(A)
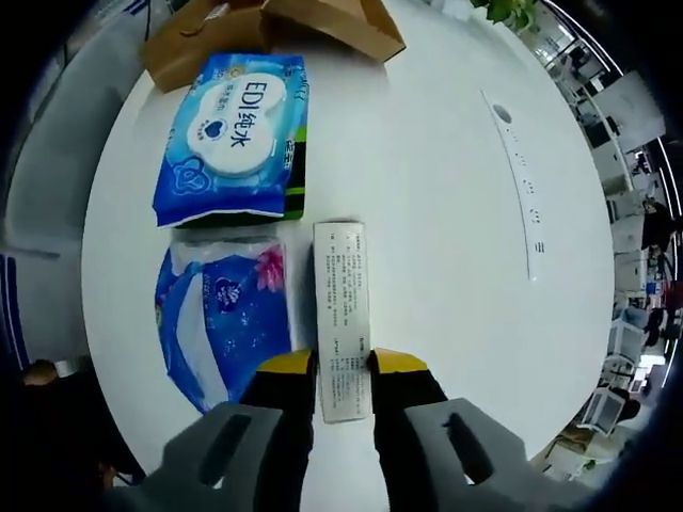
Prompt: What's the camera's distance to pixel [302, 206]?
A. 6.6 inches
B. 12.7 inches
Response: A. 6.6 inches

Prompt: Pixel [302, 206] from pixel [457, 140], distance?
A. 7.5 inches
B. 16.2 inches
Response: A. 7.5 inches

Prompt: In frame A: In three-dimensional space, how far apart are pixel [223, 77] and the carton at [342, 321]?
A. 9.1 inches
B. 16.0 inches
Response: A. 9.1 inches

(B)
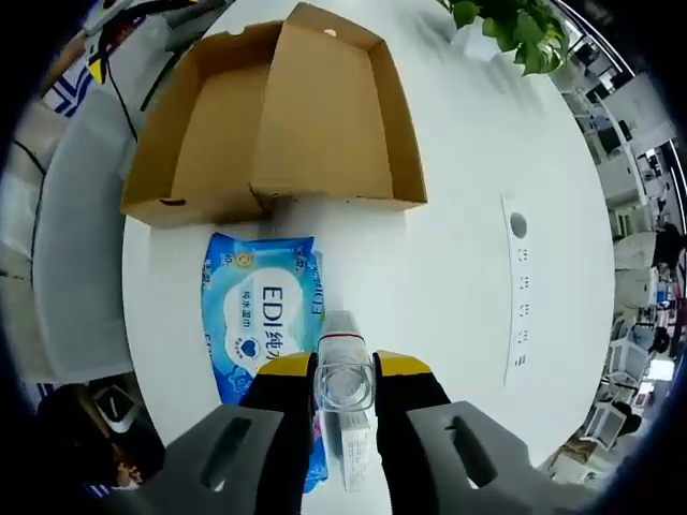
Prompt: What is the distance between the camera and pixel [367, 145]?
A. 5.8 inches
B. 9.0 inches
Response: B. 9.0 inches

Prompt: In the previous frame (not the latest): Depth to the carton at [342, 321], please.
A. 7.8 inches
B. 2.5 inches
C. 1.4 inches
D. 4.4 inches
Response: D. 4.4 inches

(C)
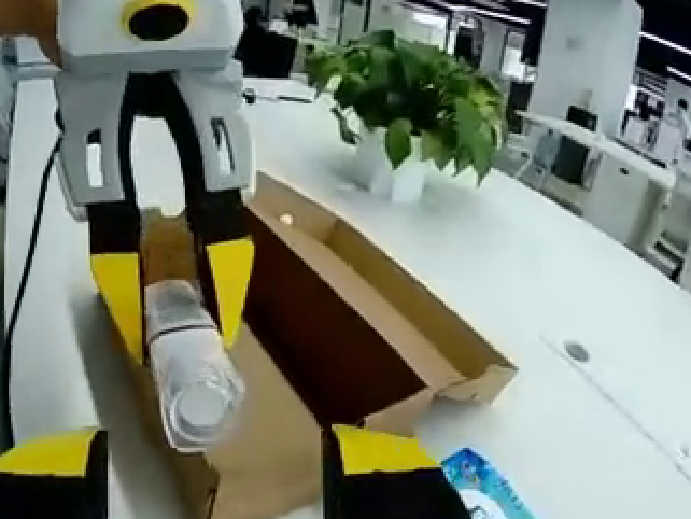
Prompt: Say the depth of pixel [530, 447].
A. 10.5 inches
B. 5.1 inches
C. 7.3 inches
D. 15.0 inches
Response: D. 15.0 inches

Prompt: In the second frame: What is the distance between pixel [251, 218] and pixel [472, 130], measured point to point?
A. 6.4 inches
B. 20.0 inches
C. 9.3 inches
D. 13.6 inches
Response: D. 13.6 inches

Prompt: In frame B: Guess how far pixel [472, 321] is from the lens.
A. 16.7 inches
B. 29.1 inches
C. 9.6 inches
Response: C. 9.6 inches

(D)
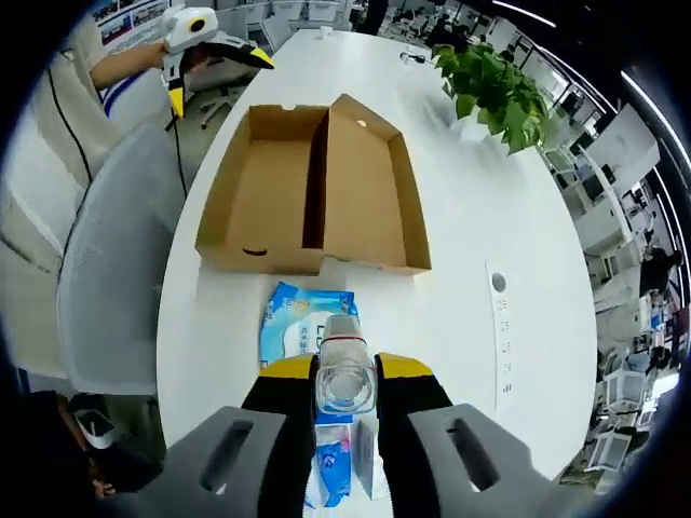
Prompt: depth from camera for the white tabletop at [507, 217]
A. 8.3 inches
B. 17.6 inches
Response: B. 17.6 inches

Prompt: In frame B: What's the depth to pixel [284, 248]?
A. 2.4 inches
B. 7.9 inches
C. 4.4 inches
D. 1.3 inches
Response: B. 7.9 inches

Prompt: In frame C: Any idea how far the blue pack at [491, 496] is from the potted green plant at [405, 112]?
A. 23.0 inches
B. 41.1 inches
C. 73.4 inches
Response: A. 23.0 inches

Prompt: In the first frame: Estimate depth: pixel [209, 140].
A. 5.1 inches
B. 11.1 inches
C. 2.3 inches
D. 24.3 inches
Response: A. 5.1 inches

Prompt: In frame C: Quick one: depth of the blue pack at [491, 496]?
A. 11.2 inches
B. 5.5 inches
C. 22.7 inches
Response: A. 11.2 inches

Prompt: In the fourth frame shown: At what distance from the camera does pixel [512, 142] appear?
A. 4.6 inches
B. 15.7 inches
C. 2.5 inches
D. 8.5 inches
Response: B. 15.7 inches

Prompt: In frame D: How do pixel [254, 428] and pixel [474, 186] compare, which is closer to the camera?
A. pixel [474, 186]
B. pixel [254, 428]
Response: B. pixel [254, 428]

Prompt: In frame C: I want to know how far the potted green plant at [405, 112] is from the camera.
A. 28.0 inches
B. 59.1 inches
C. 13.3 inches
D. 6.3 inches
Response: A. 28.0 inches

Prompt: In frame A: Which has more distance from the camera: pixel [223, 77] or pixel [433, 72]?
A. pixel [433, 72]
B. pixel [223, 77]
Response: A. pixel [433, 72]

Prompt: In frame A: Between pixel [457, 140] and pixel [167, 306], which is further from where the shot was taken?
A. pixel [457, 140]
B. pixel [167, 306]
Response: A. pixel [457, 140]

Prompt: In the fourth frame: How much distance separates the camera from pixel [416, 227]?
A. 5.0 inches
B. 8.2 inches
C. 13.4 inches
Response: C. 13.4 inches

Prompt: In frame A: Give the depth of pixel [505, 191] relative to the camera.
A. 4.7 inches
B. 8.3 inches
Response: B. 8.3 inches

